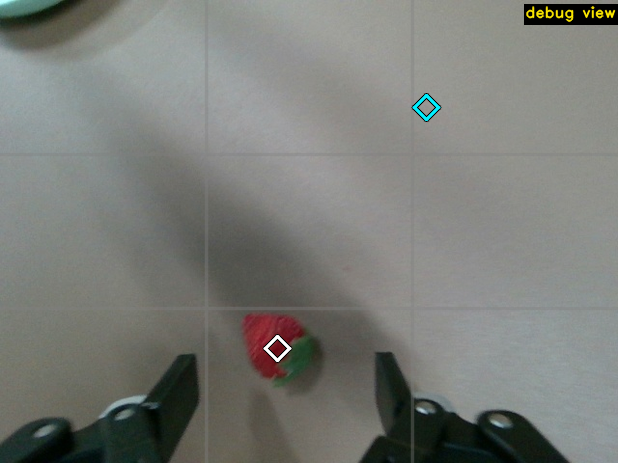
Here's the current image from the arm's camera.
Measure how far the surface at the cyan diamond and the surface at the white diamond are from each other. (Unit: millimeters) 142
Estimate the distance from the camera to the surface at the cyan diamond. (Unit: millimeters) 193
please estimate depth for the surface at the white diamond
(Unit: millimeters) 169
